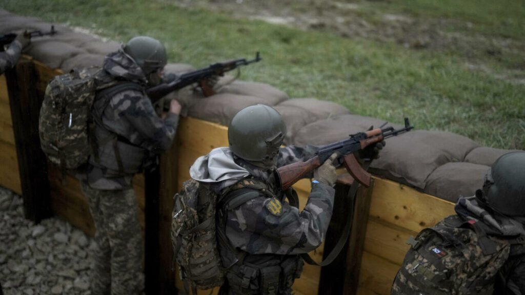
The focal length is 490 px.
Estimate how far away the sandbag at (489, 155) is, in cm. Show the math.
Edges: (464, 161), (522, 150)
Actual size ~ 41.0 cm
Size in the image = sqrt((522 - 464)**2 + (161 - 150)**2) = 59 px
Depth = focal length * actual size / size in the image = 490 * 41.0 / 59 = 340.5 cm
